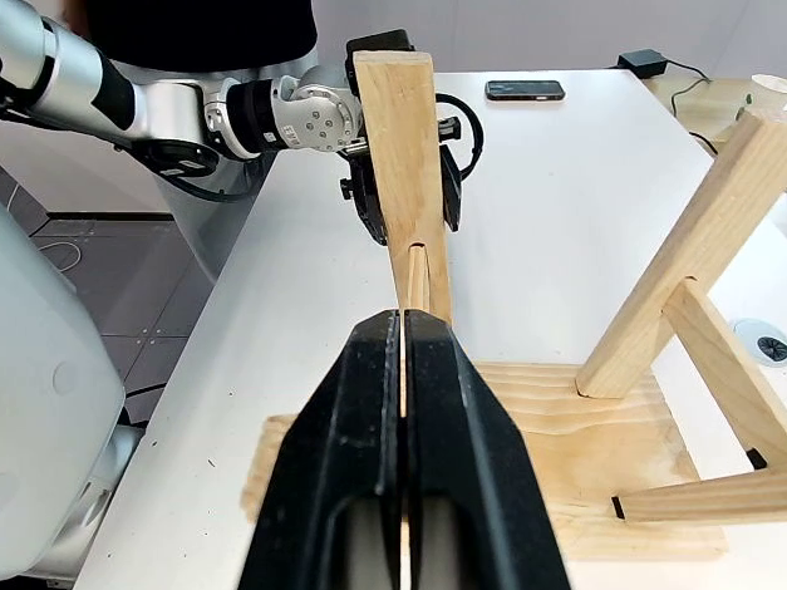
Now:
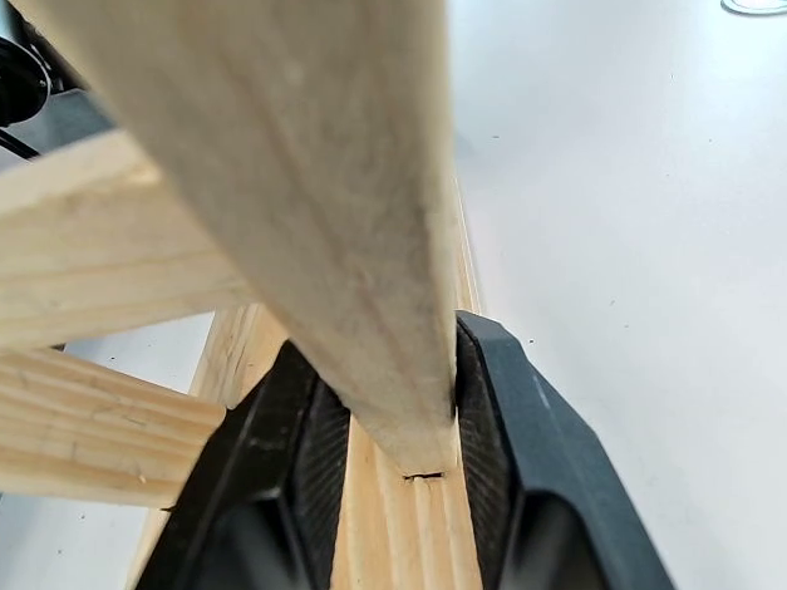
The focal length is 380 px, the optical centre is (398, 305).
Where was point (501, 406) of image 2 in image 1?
on the gripper
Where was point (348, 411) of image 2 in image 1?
on the gripper
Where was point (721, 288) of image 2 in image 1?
[663, 537]
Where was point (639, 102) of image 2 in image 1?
[655, 369]
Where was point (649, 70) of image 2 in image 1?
[669, 345]
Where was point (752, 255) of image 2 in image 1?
[685, 523]
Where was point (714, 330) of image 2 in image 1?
[652, 563]
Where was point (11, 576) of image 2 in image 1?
[130, 556]
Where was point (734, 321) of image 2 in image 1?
[663, 562]
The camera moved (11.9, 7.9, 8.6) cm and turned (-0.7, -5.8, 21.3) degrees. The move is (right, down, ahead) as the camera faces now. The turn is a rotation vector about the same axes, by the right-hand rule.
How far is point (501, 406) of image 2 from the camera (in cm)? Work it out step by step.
Match in image 1: it moves with the camera, so can't triangulate
Estimated depth: about 6.0 cm
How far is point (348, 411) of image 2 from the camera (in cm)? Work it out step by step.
Match in image 1: it moves with the camera, so can't triangulate
Estimated depth: about 7.8 cm
